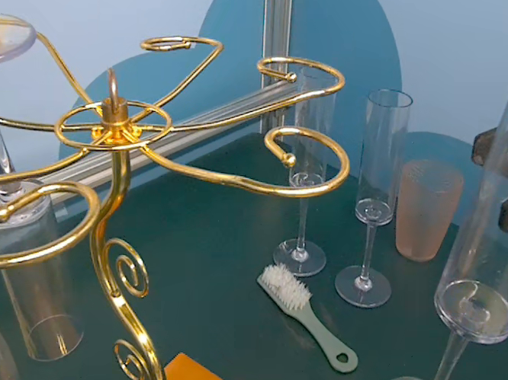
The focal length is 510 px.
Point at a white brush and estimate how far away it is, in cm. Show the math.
Location: (284, 287)
Edges: (266, 267), (356, 368)
Size in the image = √((356 - 266)² + (368 - 267)²) = 135 px
Physical size ≈ 15.6 cm
Distance = focal length × physical size / size in the image = 510 × 15.6 / 135 = 58.9 cm
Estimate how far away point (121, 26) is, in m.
0.687
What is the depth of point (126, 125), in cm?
26.8
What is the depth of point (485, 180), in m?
0.226
